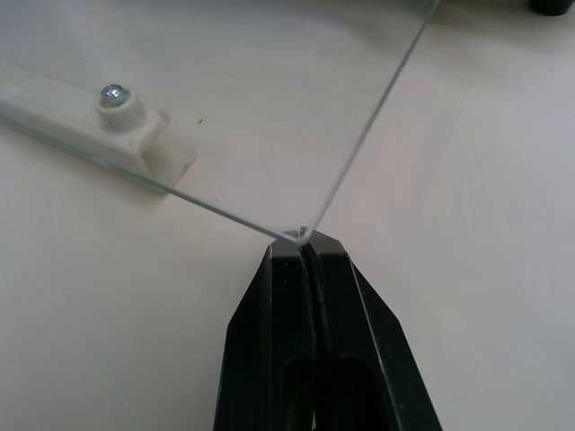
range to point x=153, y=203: 12.1 centimeters
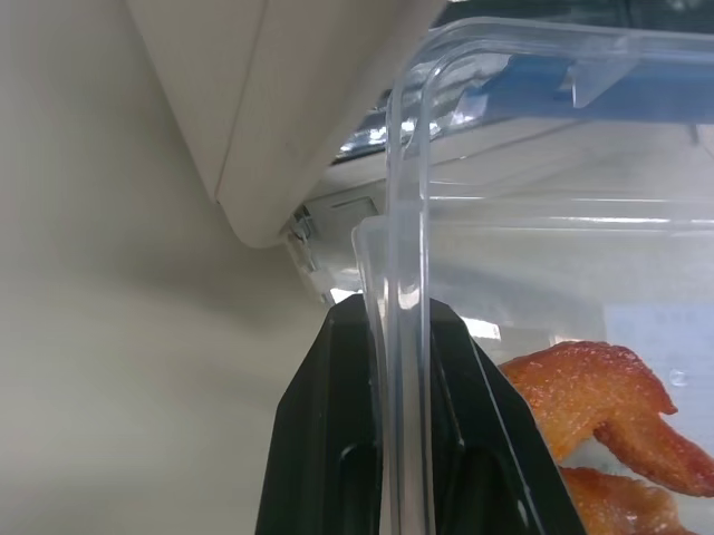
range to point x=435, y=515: 6.5 centimeters
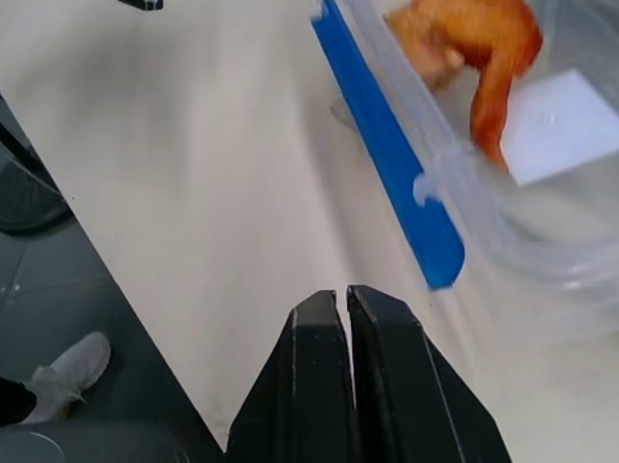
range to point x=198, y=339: 22.4 centimeters
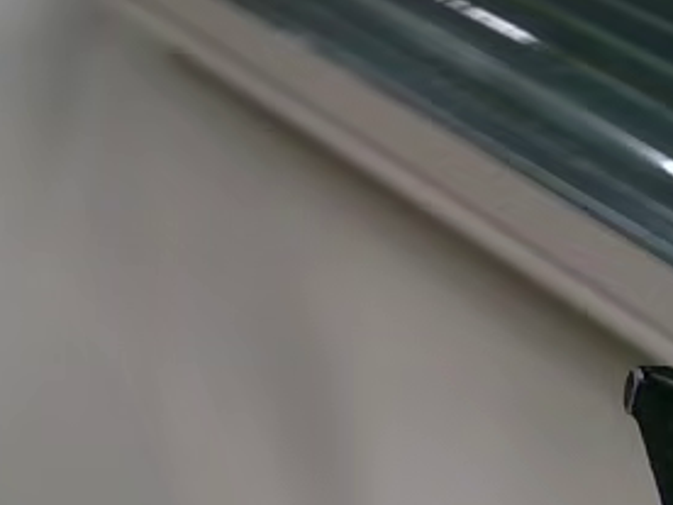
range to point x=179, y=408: 23.1 centimeters
